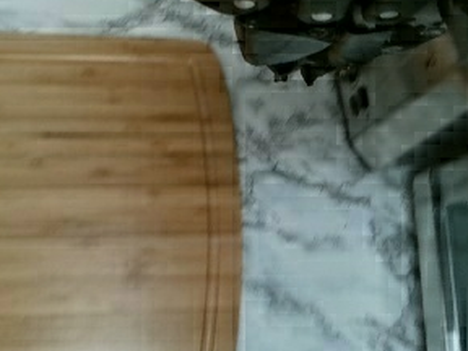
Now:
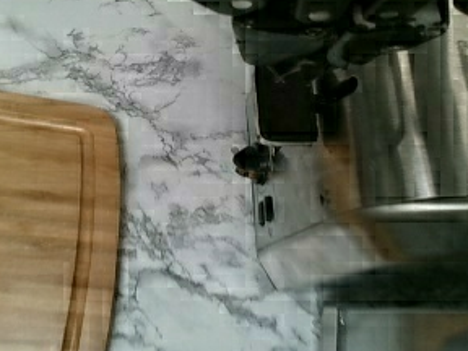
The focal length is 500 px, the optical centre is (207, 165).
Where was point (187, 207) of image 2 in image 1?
[282, 116]
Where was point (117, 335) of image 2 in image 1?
[243, 224]
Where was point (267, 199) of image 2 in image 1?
[359, 90]
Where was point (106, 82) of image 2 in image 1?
[197, 19]
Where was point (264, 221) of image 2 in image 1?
[358, 110]
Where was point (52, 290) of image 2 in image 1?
[191, 191]
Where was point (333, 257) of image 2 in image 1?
[437, 114]
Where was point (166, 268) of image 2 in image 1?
[273, 168]
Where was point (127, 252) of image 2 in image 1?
[241, 159]
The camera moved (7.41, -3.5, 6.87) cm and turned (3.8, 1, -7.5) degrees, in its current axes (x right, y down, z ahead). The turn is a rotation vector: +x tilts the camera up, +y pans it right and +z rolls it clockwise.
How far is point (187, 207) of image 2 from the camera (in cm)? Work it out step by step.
Match in image 1: (282, 116)
Lens distortion: small
Without the rotation = (282, 116) rotated by (-3.8, -1, 7.5) degrees = (276, 159)
Disparity in x = 276 − 187 = 89 px
Pixels from centre = 276 − 207 = 69 px
Depth = (focal length × move right − pixels from centre × move ahead) / disparity = (500 × 7.41 − 69 × 6.87) / 89 = (3705 − 474.03) / 89 = 3230.97 / 89 = 36.3 cm
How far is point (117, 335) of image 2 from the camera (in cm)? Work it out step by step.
Match in image 1: (243, 224)
Lens distortion: small
Without the rotation = (243, 224) rotated by (-3.8, -1, 7.5) degrees = (224, 261)
Disparity in x = 224 − 117 = 107 px
Pixels from centre = 224 − 207 = 17 px
Depth = (focal length × move right − pixels from centre × move ahead) / disparity = (500 × 7.41 − 17 × 6.87) / 107 = (3705 − 116.79) / 107 = 3588.21 / 107 = 33.5 cm
